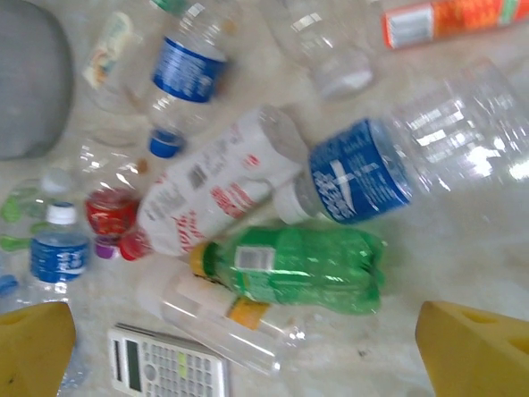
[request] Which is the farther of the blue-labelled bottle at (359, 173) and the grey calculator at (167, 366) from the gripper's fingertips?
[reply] The grey calculator.
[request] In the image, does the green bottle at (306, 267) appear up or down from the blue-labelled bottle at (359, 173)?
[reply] Down.
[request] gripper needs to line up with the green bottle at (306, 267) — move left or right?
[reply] Right.
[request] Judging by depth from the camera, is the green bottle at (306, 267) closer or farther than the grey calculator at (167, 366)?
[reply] Closer.
